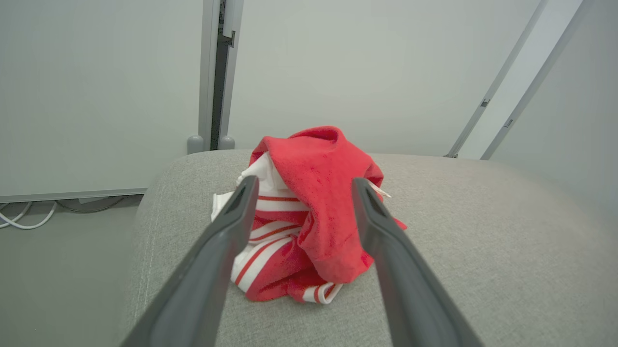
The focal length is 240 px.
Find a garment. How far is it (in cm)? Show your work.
Position in the image: (280, 273)
Opposite edges: (303, 301), (313, 128)
Span in pixels = sqrt((313 - 303)^2 + (301 - 128)^2) = 173 px
Real span ≈ 13.2 cm
Depth = focal length * real span / span in pixels = 240 * 13.2 / 173 = 18.3 cm
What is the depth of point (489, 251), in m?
0.289
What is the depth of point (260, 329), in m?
0.165
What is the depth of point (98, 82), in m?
0.456
